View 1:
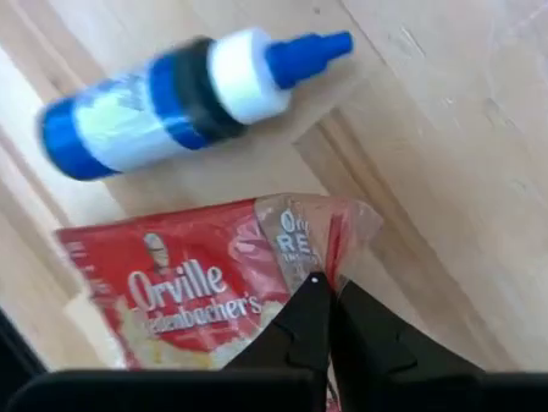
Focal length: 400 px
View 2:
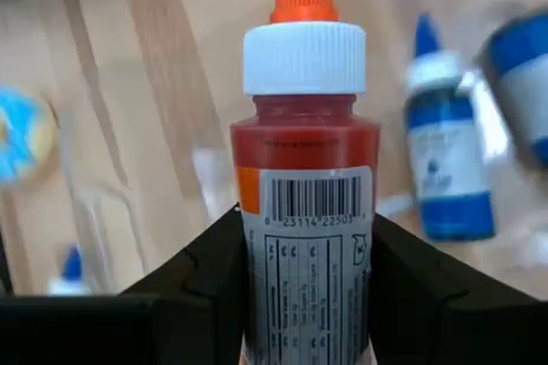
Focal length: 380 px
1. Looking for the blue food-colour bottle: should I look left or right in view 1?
Left.
